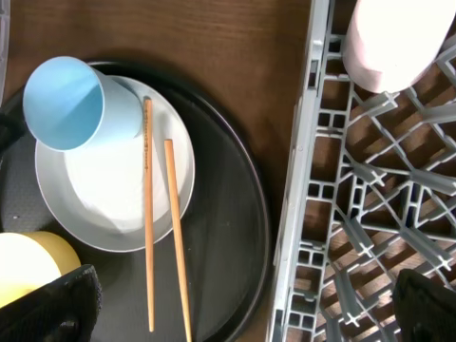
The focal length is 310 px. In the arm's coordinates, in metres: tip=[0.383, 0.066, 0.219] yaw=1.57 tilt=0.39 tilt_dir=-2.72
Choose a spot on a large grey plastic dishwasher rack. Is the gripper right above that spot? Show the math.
Large grey plastic dishwasher rack: at (420, 202)
Going straight down, the gripper lands at: (282, 188)
Error right in the image ≈ 0.125 m
Error up in the image ≈ -0.007 m
Image right, in the arm's axes = (cos(yaw), sin(yaw)) = (cos(1.57), sin(1.57)) = (0.001, 1.000)
Image up, in the arm's axes = (-sin(yaw), cos(yaw)) = (-1.000, 0.001)
Move = error right · image right + error up · image up = 0.125 · (0.001, 1.000) + (-0.007) · (-1.000, 0.001) = (0.007, 0.125) m
Goal = tip + move = (0.383, 0.066) + (0.007, 0.125) = (0.390, 0.191) m
Distance to move = √(0.007² + 0.125²) = 0.125 m
Lined up (within 0.02 m)? 0.125 ≥ 0.02, so no
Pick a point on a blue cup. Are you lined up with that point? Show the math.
Blue cup: at (82, 109)
Going straight down, the gripper lands at: (282, 188)
Error right in the image ≈ -0.195 m
Error up in the image ≈ 0.077 m
Image right, in the arm's axes = (cos(yaw), sin(yaw)) = (cos(1.57), sin(1.57)) = (0.001, 1.000)
Image up, in the arm's axes = (-sin(yaw), cos(yaw)) = (-1.000, 0.001)
Move = error right · image right + error up · image up = -0.195 · (0.001, 1.000) + 0.077 · (-1.000, 0.001) = (-0.077, -0.195) m
Goal = tip + move = (0.383, 0.066) + (-0.077, -0.195) = (0.306, -0.129) m
Distance to move = √((-0.077)² + (-0.195)²) = 0.210 m
Lined up (within 0.02 m)? 0.210 ≥ 0.02, so no
